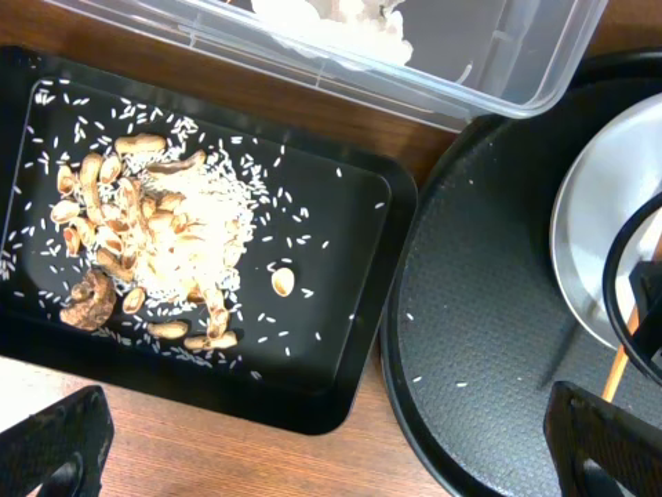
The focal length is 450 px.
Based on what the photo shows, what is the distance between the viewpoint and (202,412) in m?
0.335

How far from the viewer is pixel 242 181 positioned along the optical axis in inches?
12.04

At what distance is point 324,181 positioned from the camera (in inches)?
12.13

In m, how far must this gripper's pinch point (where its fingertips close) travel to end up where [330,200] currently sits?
0.225

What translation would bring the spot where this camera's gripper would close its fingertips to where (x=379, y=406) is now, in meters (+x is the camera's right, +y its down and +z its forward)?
(0.038, 0.085, 0.242)

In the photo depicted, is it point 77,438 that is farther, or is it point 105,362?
point 105,362

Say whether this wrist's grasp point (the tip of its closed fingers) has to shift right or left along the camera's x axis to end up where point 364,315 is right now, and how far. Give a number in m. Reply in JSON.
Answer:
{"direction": "right", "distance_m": 0.024}

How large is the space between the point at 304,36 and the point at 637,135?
0.801 ft

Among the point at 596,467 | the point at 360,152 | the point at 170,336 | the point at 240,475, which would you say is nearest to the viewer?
the point at 596,467

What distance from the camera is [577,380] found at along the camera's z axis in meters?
0.335

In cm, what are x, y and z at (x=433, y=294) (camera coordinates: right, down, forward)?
(7.4, 3.3, 32.2)

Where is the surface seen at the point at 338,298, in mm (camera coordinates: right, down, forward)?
(5, 36, 321)

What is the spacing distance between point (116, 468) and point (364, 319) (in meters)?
0.224

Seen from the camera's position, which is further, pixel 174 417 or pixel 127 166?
pixel 174 417

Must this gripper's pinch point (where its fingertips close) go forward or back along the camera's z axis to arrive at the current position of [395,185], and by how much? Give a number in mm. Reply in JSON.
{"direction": "forward", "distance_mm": 208}

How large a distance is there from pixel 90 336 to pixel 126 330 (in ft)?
0.086

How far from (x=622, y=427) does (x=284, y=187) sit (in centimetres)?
25.9

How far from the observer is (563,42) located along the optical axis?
0.209 meters

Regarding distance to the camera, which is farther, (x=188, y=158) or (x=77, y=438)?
(x=188, y=158)

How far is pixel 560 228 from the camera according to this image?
12.27 inches

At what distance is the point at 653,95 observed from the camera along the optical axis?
0.932ft

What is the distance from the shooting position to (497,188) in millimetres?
311

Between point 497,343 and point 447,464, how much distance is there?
101 millimetres

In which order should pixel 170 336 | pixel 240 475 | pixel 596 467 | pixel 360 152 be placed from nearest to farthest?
pixel 596 467
pixel 360 152
pixel 170 336
pixel 240 475

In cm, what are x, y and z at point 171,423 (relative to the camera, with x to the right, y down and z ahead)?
(-12.0, 13.1, 33.6)

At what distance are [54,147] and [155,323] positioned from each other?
0.137 m

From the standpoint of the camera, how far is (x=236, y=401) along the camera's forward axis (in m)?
0.313
